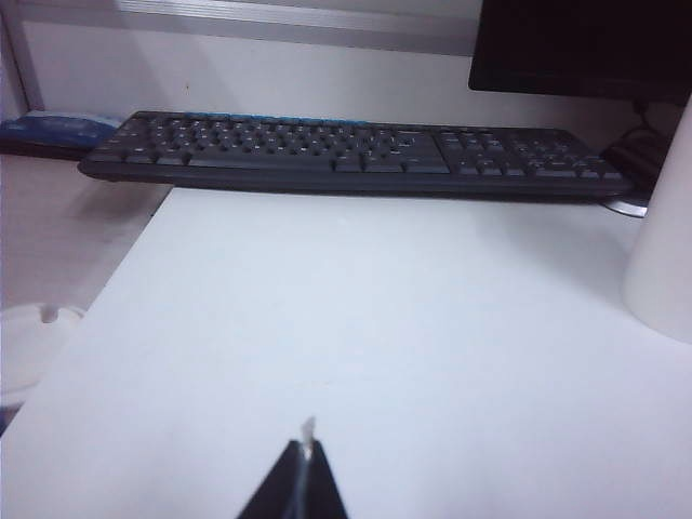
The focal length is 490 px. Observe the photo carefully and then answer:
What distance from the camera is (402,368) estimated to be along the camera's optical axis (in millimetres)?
243

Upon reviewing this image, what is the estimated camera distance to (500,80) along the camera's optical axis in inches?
15.65

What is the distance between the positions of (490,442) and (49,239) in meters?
0.347

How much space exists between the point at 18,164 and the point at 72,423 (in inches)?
15.41

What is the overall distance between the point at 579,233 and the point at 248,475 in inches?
11.76

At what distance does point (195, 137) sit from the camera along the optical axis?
425 mm

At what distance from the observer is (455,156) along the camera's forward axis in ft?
1.380

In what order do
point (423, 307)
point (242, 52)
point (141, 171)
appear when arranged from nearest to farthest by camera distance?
point (423, 307) < point (141, 171) < point (242, 52)

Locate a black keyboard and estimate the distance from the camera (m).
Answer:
(346, 151), 0.415 m

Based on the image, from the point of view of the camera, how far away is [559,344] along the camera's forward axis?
0.268 meters

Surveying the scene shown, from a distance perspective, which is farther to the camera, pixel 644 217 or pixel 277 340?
pixel 644 217

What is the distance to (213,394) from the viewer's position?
22.1 cm

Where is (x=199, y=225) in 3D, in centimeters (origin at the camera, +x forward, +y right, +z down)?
(34.0, -10.8, -2.4)

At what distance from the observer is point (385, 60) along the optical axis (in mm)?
549

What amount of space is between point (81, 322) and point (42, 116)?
425 mm

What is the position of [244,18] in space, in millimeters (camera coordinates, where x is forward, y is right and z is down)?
(529, -118, -260)

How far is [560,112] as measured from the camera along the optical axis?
57.6cm

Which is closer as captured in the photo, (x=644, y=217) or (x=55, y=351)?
(x=55, y=351)
